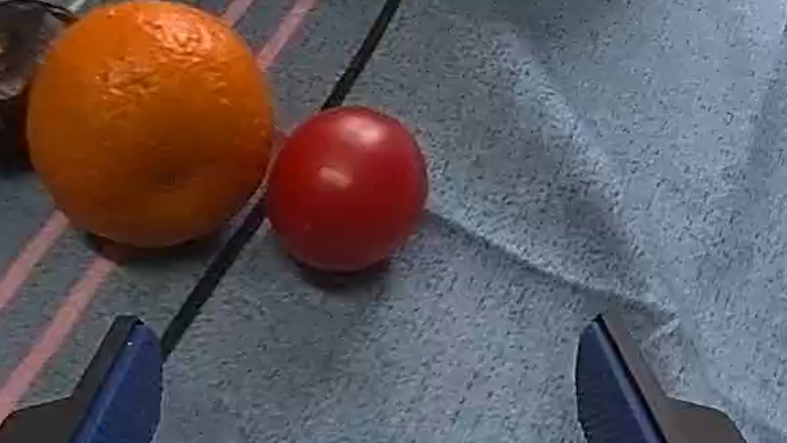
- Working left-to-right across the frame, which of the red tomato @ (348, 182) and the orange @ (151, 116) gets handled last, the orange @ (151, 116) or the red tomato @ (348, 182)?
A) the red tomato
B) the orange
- A
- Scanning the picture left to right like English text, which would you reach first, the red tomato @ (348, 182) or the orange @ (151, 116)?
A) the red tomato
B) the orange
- B
